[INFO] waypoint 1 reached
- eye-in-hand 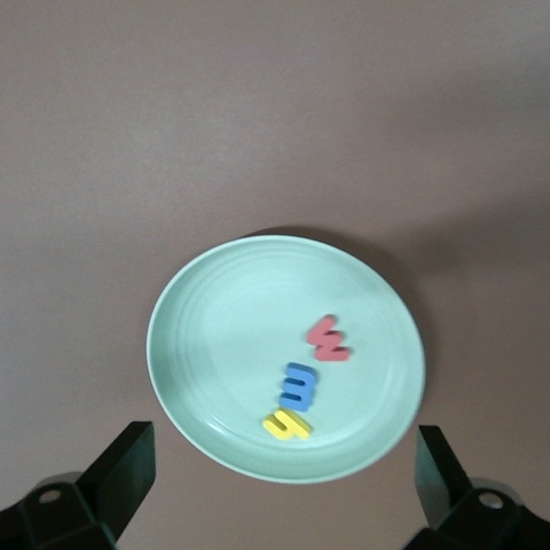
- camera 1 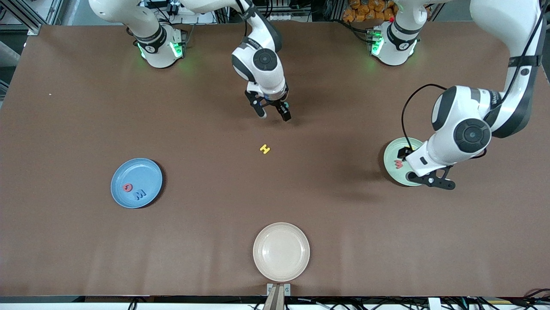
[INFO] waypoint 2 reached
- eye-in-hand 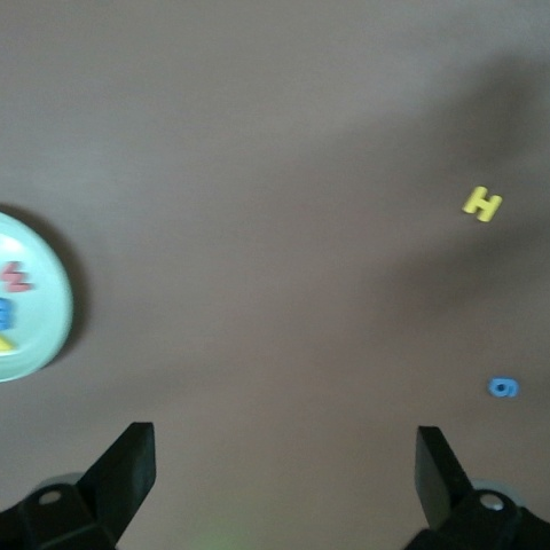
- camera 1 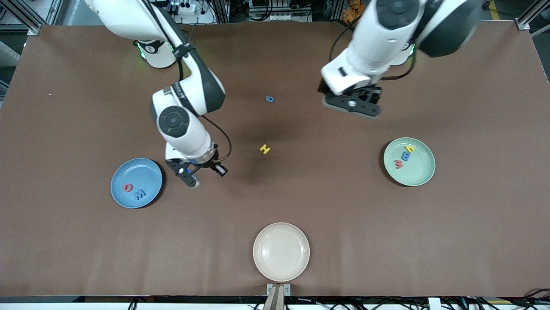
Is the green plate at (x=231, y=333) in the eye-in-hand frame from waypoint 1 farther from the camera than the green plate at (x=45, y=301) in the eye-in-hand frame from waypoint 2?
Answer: nope
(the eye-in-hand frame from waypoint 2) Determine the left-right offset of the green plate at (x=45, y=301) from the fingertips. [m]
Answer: 0.292 meters to the left
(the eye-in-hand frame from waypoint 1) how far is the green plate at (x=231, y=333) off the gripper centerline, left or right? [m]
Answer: 0.053 meters to the left
